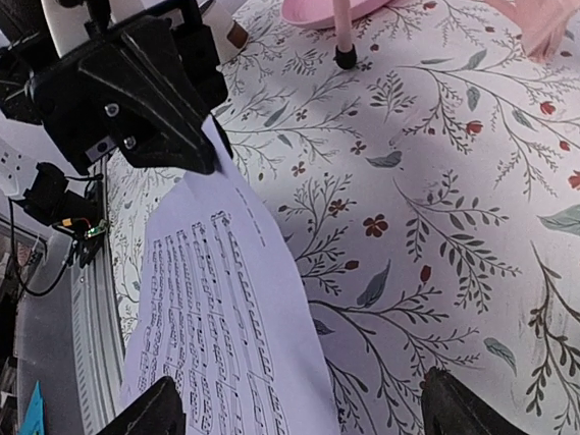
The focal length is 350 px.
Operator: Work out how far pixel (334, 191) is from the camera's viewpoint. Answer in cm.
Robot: 25.1 cm
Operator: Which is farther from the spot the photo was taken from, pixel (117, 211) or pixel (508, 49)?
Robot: pixel (117, 211)
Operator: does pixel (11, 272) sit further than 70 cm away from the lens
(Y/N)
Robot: Y
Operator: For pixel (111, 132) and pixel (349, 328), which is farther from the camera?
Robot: pixel (349, 328)
